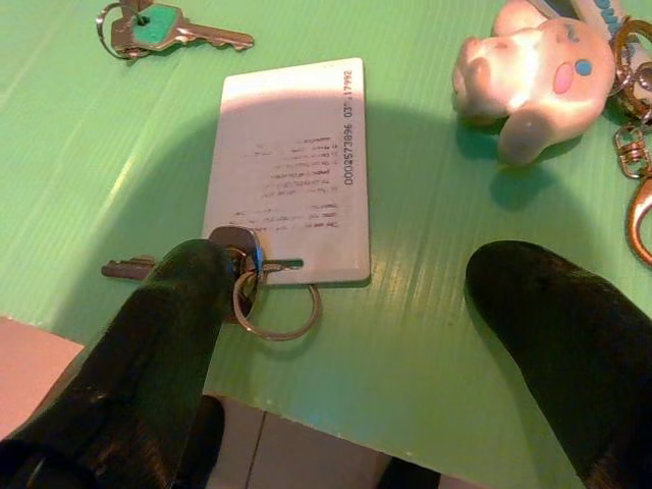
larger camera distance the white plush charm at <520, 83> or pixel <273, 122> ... pixel <273, 122>
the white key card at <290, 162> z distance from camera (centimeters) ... 12
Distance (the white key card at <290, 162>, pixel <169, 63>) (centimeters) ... 8
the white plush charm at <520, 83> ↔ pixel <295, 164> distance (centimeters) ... 6
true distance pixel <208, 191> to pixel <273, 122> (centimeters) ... 3
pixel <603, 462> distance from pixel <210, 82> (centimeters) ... 15
